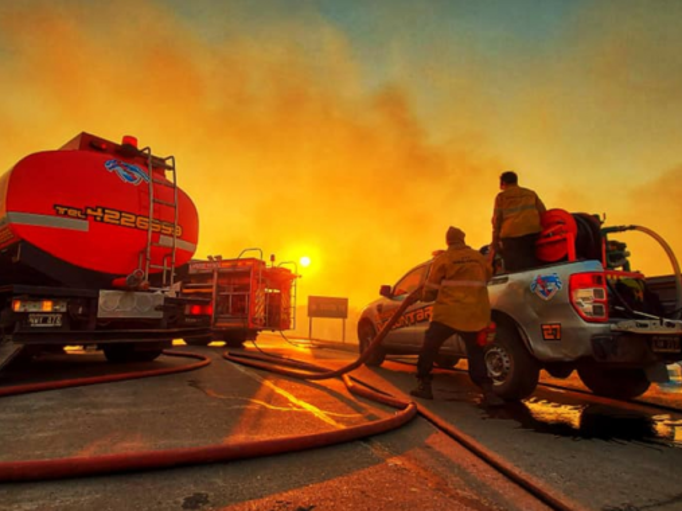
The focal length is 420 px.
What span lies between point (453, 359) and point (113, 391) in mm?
5352

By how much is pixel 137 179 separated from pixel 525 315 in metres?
5.06

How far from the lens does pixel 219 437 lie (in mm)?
2760

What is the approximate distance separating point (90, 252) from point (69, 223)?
0.42 meters

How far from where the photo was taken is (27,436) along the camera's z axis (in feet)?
8.80

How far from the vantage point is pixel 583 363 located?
13.8 feet

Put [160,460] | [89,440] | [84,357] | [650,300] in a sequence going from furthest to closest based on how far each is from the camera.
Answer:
[84,357] → [650,300] → [89,440] → [160,460]

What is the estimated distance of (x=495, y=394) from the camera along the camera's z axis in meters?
4.58

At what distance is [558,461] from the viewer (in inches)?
106

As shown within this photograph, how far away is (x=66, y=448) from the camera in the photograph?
2.45m

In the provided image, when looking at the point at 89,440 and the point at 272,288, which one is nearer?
the point at 89,440

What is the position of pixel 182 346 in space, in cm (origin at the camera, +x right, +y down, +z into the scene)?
(-477, 272, 1240)

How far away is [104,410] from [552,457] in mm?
3417

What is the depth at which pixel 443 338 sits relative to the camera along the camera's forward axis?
4.65m

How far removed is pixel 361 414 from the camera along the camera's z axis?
367 cm

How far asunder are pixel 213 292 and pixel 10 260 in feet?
21.3

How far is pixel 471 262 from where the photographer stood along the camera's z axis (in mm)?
4629

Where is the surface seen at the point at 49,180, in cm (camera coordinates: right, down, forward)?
(-341, -87, 476)

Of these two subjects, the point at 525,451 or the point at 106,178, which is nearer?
the point at 525,451

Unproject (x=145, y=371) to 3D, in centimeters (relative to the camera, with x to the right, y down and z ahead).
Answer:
(-250, 149, 527)

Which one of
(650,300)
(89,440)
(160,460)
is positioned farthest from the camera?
(650,300)

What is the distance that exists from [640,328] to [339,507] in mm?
3173

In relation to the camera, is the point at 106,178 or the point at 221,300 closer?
the point at 106,178
